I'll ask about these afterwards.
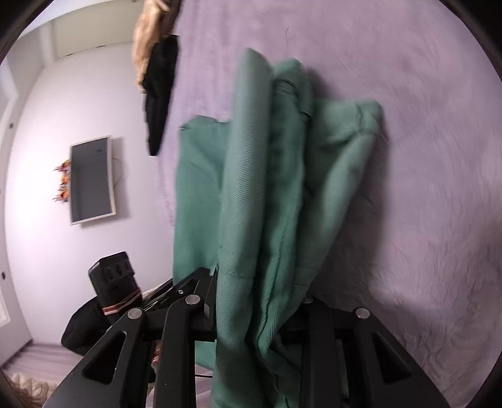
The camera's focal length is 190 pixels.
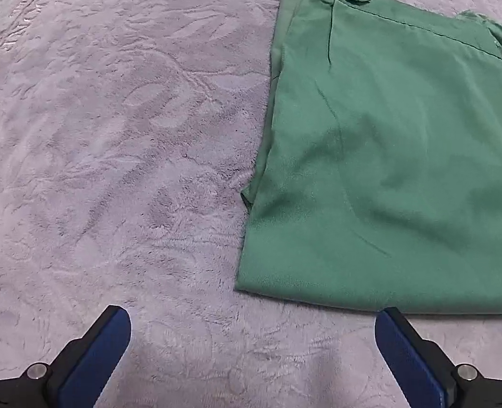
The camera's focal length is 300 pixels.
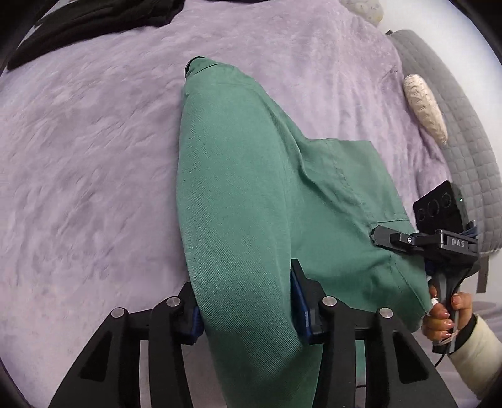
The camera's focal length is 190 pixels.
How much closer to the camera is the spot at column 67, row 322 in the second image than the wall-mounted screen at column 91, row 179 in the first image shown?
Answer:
969 millimetres
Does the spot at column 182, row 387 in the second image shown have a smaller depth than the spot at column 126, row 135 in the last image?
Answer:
no
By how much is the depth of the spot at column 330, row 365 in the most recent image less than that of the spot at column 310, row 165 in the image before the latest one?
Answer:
204 millimetres
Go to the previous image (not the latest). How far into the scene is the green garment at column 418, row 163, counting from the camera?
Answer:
258 millimetres
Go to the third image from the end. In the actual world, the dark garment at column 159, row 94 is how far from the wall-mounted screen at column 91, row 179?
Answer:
1292 millimetres
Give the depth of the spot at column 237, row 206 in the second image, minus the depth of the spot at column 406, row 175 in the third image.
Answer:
-199 millimetres
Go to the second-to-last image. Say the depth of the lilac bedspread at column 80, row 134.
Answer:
284 millimetres
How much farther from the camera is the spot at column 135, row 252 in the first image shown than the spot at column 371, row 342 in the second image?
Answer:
1127 millimetres
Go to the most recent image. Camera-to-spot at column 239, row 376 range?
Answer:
74 millimetres
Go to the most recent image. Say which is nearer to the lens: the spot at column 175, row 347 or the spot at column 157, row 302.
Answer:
the spot at column 175, row 347
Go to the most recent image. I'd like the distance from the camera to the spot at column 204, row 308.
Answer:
78 millimetres
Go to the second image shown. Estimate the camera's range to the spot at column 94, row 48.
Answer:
292 millimetres
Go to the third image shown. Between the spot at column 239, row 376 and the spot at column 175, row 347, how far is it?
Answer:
49 millimetres
